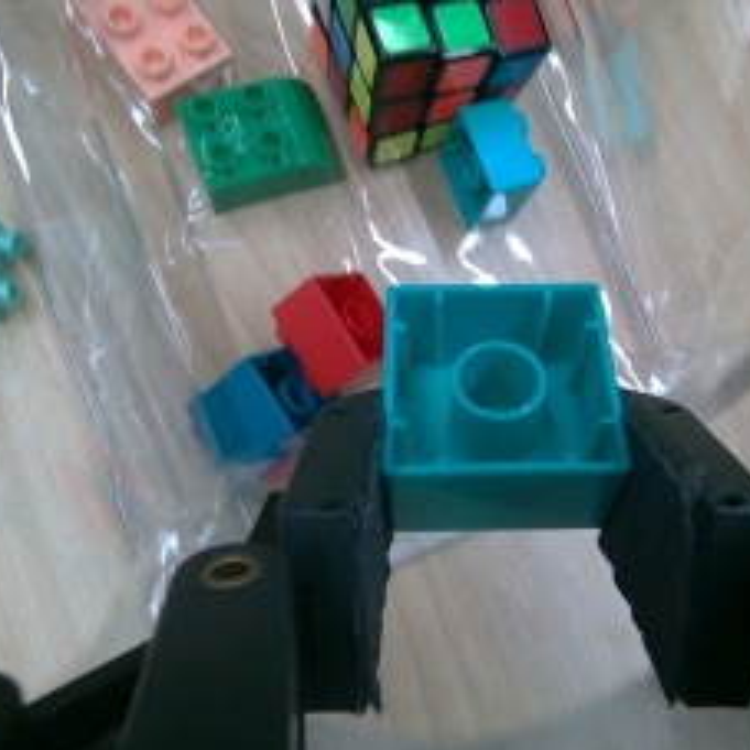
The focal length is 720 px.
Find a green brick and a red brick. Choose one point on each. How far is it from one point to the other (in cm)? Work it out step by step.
Green brick: at (249, 140), depth ≈ 22.8 cm
Red brick: at (332, 328), depth ≈ 21.2 cm
Difference in the image plane ≈ 6.8 cm
Depth difference = 22.8 − 21.2 = 1.6 cm
Total distance = √(difference in the image plane² + depth difference²) = √(6.8² + 1.6²) = 7.0 cm
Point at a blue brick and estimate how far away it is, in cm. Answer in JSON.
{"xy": [249, 408], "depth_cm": 20.8}
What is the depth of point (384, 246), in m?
0.25
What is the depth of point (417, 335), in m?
0.11
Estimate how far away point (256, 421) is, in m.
0.21
